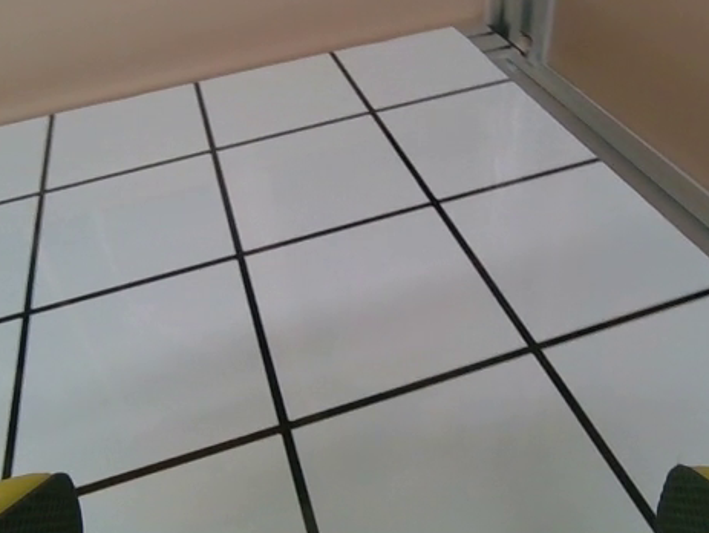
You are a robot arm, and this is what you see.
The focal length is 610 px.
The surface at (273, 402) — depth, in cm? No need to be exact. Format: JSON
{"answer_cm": 23}
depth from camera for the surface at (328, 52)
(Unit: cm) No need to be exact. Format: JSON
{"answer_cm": 48}
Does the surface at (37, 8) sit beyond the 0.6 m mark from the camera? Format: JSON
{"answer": false}
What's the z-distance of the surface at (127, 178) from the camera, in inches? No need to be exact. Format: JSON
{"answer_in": 14}
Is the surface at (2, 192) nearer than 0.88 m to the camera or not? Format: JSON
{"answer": true}
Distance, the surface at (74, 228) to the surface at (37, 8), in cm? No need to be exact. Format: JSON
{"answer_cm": 18}
